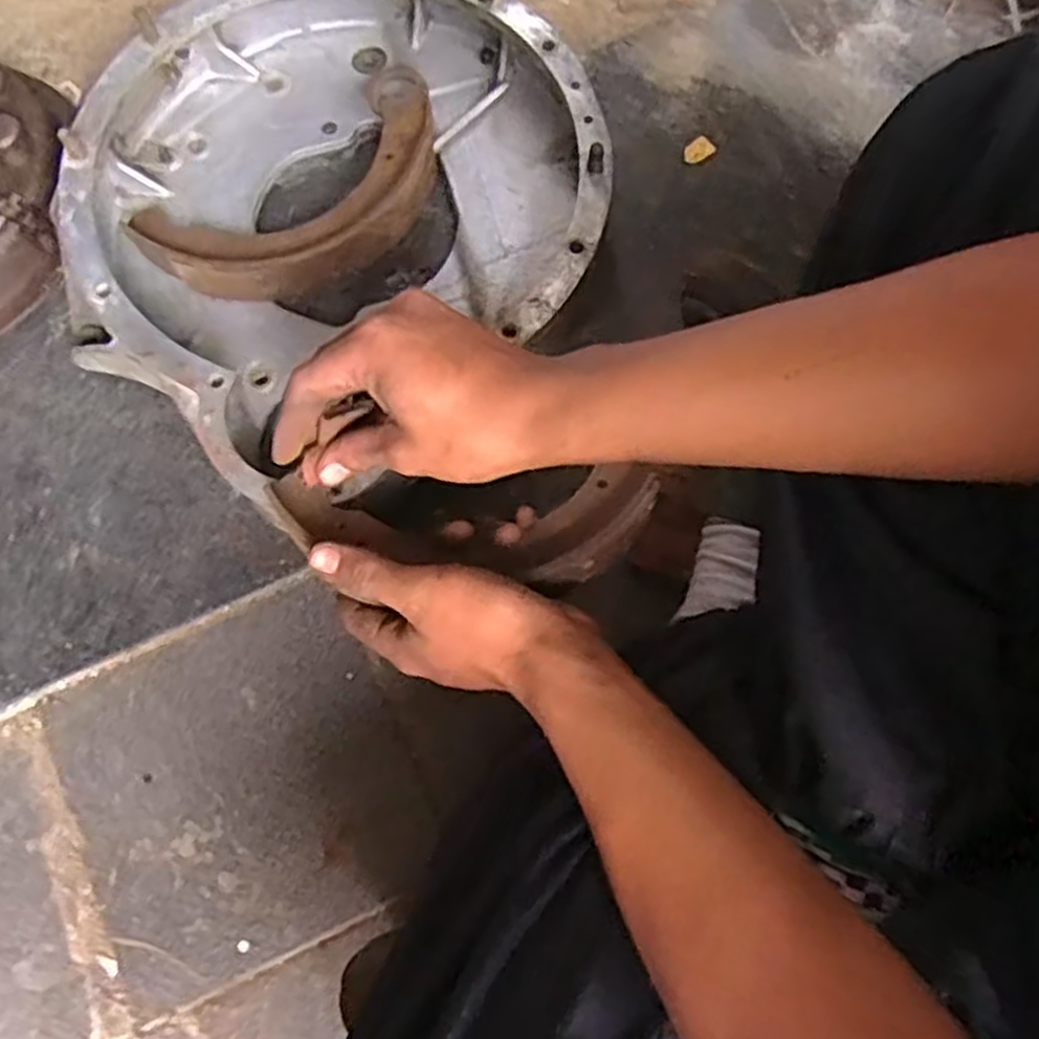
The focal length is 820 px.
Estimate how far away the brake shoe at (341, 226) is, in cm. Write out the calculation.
Edge pixels: (142, 253), (428, 87)
Actual size across the view ~ 23.1 cm
Size in pixels = sqrt((428 - 142)**2 + (253 - 87)**2) = 331 px
Depth = focal length * actual size / size in pixels = 820 * 23.1 / 331 = 57.2 cm
